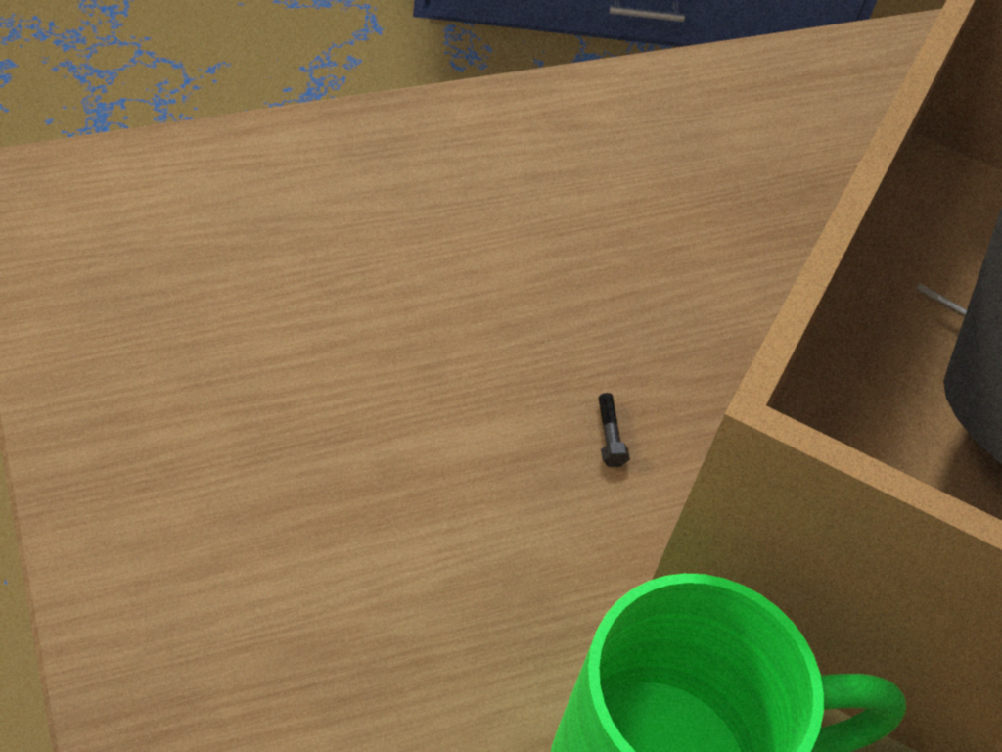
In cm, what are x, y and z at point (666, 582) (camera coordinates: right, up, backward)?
(4.9, -6.1, -40.8)

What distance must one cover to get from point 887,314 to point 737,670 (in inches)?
8.02

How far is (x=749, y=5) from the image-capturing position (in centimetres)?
197.8

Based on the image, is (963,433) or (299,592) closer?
(299,592)

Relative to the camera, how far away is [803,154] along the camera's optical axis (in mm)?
637

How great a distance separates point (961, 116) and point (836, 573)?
29.6cm

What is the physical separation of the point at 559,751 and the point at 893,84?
39.4 centimetres

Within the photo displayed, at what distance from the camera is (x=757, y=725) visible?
1.442ft

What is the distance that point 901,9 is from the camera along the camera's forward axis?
217.5 cm

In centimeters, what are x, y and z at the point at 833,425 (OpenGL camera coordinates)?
(13.0, -1.9, -54.2)

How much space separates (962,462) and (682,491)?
11.3cm

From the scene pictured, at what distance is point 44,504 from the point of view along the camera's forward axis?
48.5cm

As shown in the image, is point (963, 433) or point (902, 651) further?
point (963, 433)

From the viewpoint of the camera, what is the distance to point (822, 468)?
38.8cm

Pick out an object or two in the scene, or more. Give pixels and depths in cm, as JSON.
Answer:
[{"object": "mug", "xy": [713, 679], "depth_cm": 45.1}]

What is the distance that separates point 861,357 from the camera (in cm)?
56.4

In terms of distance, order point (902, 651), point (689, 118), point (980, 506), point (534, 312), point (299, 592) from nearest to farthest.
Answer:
1. point (902, 651)
2. point (299, 592)
3. point (980, 506)
4. point (534, 312)
5. point (689, 118)

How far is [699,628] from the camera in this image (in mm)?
432
